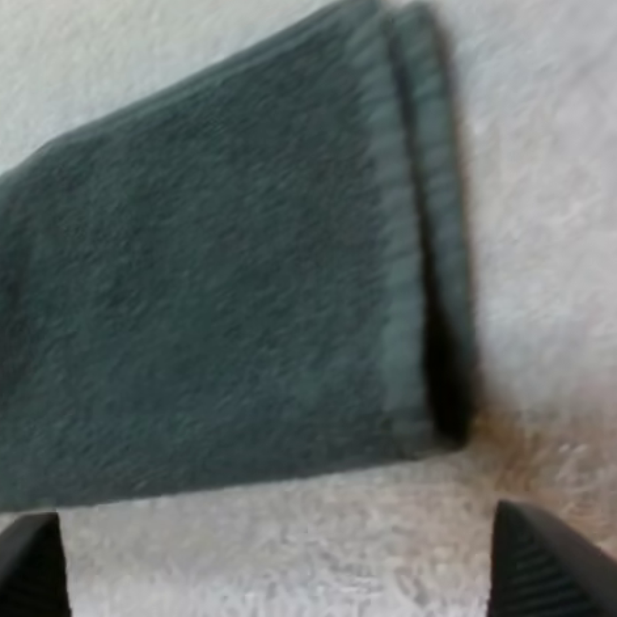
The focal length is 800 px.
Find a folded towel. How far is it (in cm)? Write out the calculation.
Position in the image: (146, 328)
Edge pixels: (106, 116), (155, 496)
Size in the image = √((155 - 106)² + (496 - 116)²) = 383 px
Physical size ≈ 14.2 cm
Depth = focal length · physical size / size in the image = 800 · 14.2 / 383 = 29.7 cm
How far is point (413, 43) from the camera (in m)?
0.235
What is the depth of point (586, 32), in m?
0.208
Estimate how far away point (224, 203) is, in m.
0.267
